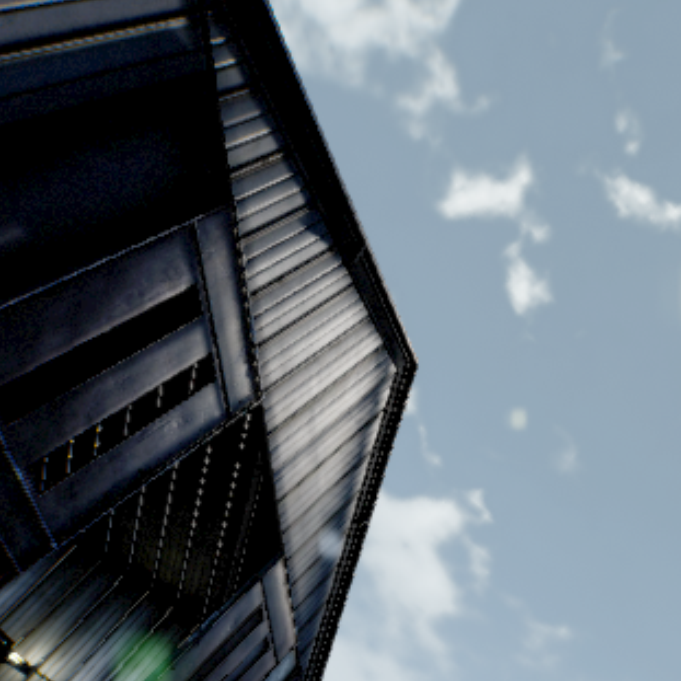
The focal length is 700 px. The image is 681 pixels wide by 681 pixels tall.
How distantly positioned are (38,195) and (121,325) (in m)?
2.70

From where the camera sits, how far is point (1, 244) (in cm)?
1154

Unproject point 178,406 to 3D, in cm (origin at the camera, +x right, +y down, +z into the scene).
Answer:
(-319, 142, 1450)

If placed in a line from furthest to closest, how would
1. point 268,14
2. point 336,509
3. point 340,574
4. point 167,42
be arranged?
1. point 340,574
2. point 336,509
3. point 268,14
4. point 167,42

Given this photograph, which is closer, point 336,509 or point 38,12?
point 38,12

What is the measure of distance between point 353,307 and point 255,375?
3820mm

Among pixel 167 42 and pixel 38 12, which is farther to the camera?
pixel 167 42

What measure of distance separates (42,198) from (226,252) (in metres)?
3.39

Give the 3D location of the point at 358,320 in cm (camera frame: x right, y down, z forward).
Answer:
(49, -39, 1915)

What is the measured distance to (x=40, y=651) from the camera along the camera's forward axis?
1094 inches

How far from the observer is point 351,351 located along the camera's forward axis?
19371 millimetres

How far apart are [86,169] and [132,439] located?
4702 millimetres

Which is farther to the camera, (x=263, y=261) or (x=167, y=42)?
(x=263, y=261)

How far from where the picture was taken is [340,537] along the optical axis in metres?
22.6

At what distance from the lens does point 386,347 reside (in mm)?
20662

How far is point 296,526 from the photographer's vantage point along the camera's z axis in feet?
65.7

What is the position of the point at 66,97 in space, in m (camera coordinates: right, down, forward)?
(-3.73, -3.21, 11.21)

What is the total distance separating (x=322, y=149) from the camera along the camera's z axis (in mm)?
15442

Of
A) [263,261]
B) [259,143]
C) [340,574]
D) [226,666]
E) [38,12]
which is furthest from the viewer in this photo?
[340,574]

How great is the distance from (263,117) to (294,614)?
14.3 meters

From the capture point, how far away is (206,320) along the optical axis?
14.4m

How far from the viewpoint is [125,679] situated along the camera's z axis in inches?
1033

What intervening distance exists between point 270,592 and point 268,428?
5.57 m
